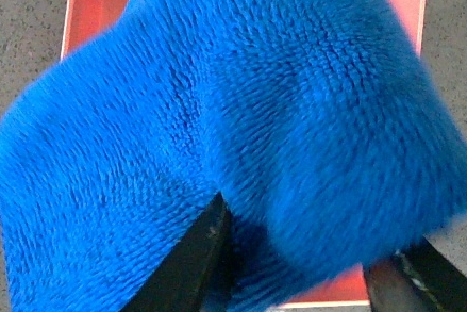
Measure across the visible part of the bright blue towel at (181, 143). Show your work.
Physical size: about 12.5 cm
Edge pixels: (0, 224), (410, 42)
Apparent size = sqrt((410 - 0)^2 + (224 - 42)^2) = 449 px
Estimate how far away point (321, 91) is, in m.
0.087
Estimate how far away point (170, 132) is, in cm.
11.2
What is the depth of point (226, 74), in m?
0.101
